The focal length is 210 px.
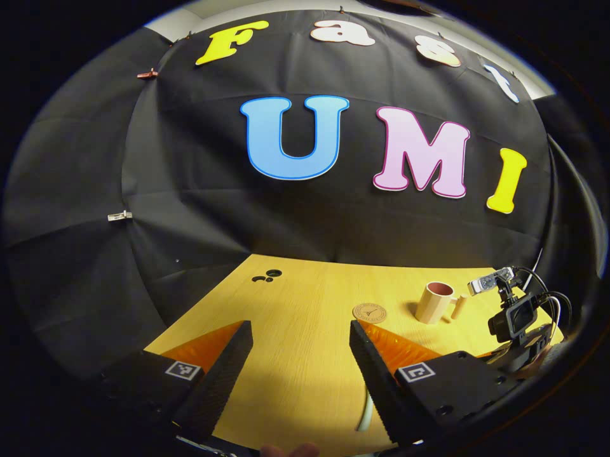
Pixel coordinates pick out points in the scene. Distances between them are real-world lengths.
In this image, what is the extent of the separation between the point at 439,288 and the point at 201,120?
36.30 inches

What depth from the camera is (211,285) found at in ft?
2.412

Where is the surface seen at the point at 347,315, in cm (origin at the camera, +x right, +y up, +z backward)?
(10.7, -24.6, -45.6)

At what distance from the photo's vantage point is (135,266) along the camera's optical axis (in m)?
0.505

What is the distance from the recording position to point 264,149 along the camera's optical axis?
22.51 inches

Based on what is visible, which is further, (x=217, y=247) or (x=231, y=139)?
(x=217, y=247)

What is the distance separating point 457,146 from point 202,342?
2.651ft

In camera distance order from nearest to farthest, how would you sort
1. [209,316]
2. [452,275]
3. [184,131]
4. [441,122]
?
[209,316] → [441,122] → [184,131] → [452,275]

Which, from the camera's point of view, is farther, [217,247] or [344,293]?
[217,247]

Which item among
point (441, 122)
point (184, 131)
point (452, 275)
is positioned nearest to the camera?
point (441, 122)

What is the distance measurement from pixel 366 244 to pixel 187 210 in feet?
2.176

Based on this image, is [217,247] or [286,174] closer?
[286,174]

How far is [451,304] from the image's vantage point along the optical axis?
0.463 meters

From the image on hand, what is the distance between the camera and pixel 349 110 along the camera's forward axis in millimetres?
499

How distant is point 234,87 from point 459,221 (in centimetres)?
95.0

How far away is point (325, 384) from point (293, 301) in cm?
28.1

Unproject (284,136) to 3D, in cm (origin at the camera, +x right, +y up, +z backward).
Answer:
(-6.1, 31.3, -55.2)

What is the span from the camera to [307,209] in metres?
0.663

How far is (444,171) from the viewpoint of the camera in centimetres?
53.7

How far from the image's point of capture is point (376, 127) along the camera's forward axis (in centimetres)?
51.3

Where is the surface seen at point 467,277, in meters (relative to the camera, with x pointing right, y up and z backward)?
(0.687, -0.226, -0.630)

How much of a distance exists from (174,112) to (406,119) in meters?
0.797

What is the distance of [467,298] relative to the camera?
0.341 metres
